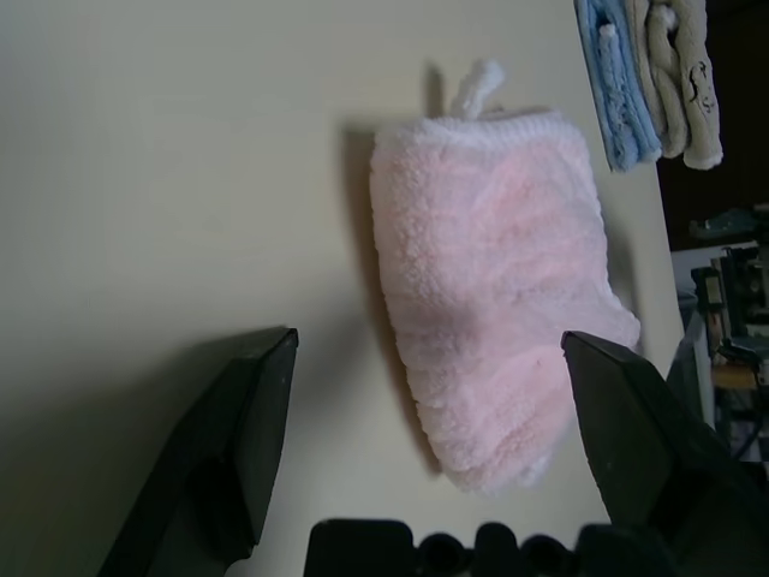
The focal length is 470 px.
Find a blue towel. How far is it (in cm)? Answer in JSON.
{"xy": [631, 141], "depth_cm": 43.9}
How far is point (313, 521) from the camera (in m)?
0.128
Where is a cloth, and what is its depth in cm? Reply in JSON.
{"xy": [674, 66], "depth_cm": 40.5}
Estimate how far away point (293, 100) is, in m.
0.135
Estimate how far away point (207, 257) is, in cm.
10.8
